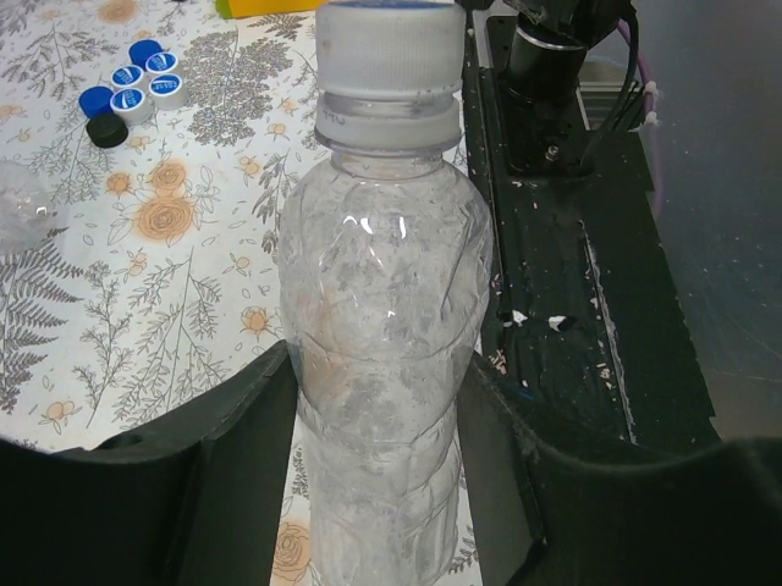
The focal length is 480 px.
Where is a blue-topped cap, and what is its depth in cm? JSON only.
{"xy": [95, 98], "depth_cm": 40.8}
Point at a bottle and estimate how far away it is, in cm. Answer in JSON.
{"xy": [386, 228], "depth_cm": 10.5}
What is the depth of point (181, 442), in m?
0.074
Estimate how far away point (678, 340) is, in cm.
31.9
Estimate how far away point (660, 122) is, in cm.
41.4
